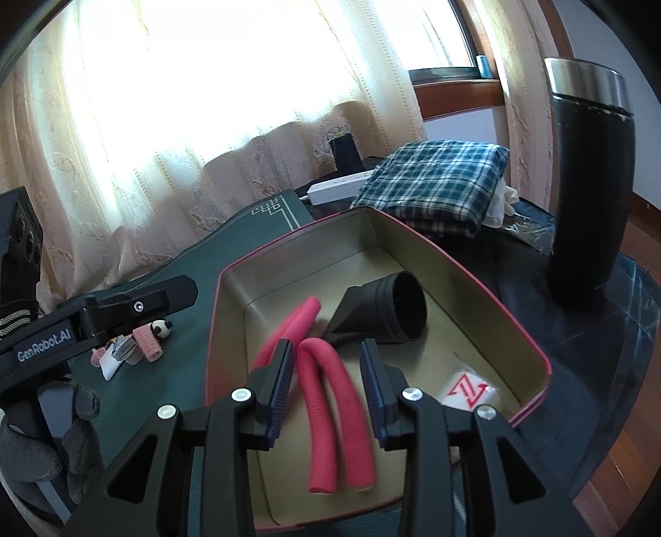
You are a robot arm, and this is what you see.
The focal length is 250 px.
What depth does the camera see the point at (160,107) at?
~35.5 cm
What depth does the camera see the point at (287,219) at?
~45.4 cm
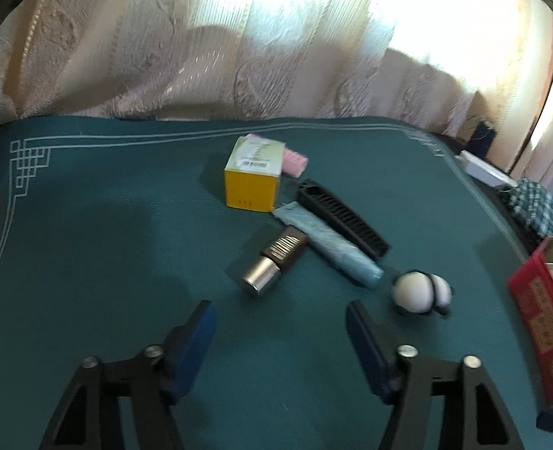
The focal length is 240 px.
What depth does the camera see the point at (391,159) at?
~30.4 cm
What depth does the camera see the point at (120,314) at?
~13.4 cm
